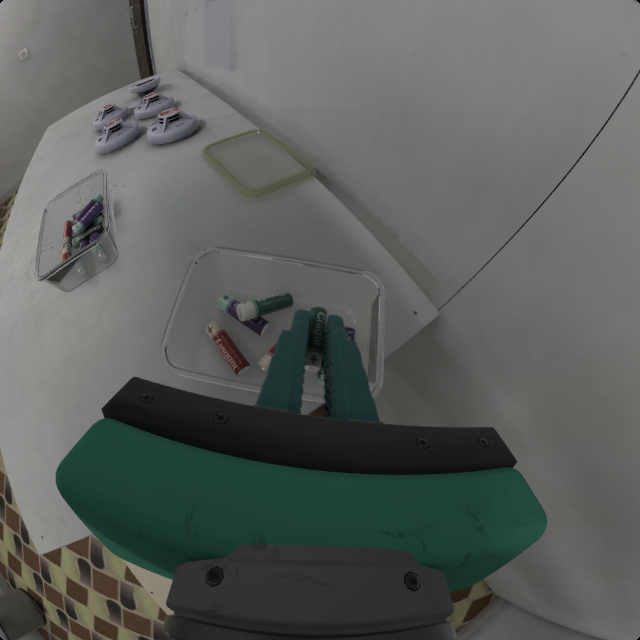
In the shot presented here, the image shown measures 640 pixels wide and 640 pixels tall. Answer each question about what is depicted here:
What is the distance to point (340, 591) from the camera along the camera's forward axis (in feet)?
0.082

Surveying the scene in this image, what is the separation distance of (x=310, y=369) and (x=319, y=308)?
49 mm

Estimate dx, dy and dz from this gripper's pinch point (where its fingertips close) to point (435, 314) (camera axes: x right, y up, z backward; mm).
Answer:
(123, 11, -58)

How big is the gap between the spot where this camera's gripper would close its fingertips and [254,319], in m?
0.053

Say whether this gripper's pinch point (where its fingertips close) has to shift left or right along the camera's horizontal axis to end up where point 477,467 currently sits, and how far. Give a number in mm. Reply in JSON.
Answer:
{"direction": "right", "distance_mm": 49}

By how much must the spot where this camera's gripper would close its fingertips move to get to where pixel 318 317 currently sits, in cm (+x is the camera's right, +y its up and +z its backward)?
(0.1, 0.7, 0.0)

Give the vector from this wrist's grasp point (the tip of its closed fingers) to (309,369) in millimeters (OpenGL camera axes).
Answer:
(-5, -31, 14)

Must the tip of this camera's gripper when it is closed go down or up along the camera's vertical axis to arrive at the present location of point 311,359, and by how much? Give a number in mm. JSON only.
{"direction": "down", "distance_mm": 23}

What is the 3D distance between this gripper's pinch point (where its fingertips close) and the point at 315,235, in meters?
0.127

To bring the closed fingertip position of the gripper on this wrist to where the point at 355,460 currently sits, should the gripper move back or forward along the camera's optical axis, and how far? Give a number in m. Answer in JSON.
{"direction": "back", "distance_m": 0.146}

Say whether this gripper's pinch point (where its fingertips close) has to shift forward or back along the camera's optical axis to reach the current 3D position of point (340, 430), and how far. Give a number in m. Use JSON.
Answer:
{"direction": "back", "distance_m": 0.135}

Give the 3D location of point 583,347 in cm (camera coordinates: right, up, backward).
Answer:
(24.3, -2.5, -16.6)

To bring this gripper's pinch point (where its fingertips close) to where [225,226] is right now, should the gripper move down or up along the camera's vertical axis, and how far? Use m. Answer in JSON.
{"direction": "up", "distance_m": 0.110}

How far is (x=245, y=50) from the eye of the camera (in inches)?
12.39

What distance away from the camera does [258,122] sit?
43.4 cm

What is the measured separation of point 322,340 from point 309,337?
0.033 ft

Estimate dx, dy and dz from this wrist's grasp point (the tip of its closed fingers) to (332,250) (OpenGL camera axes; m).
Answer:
(0.016, 0.079, -0.074)

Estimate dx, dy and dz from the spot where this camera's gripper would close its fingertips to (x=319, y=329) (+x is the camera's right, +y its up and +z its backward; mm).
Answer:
(2, -2, 4)

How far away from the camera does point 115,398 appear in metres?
0.061
